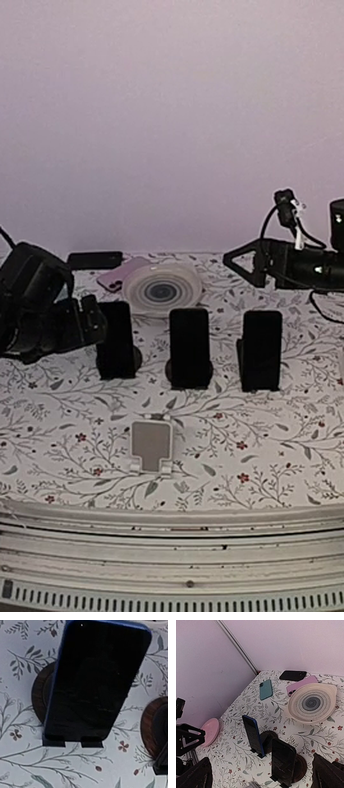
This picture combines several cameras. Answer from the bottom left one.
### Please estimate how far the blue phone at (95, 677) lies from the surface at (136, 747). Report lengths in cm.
13.5 centimeters

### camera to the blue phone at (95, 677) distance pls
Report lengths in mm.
221 millimeters

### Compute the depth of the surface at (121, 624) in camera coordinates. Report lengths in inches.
7.4 inches

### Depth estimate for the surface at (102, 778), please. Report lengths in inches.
11.6 inches

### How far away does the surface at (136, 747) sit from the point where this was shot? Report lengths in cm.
31.8 centimeters

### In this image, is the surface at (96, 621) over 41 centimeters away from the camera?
no

